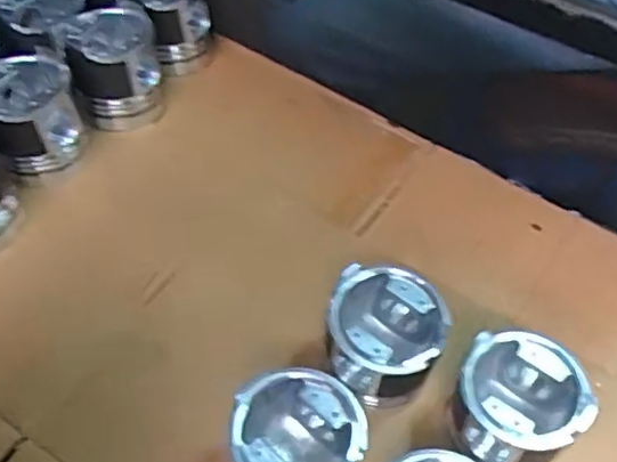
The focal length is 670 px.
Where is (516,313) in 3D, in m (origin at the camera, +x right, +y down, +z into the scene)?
(0.205, 0.081, 0.649)

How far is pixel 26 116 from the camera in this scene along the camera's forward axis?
27.48 inches

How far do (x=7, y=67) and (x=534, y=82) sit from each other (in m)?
0.590

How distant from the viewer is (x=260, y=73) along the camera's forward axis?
85.2 cm

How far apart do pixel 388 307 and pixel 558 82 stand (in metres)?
0.408

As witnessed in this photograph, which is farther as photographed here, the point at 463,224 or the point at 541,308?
the point at 463,224

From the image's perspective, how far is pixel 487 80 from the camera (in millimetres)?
834

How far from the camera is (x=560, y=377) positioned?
0.524m

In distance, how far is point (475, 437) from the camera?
51.3 cm

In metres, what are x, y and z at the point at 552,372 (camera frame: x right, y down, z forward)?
(0.196, 0.113, 0.524)

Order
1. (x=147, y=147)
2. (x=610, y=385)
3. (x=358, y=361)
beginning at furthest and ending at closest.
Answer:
(x=147, y=147) → (x=610, y=385) → (x=358, y=361)

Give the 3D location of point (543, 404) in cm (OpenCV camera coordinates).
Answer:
(19.7, 14.5, 54.7)

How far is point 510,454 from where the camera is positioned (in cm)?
50.9

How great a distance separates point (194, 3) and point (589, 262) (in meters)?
0.540

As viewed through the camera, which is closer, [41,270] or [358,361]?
[358,361]

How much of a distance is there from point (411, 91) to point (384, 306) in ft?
1.398

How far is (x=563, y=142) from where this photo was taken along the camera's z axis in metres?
0.774

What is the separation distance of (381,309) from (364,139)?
278 millimetres

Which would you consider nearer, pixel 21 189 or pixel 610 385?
pixel 610 385

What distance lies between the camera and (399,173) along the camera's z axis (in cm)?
76.4

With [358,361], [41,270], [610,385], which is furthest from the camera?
[41,270]

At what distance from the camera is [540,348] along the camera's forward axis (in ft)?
1.734

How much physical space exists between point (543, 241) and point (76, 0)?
0.587 metres
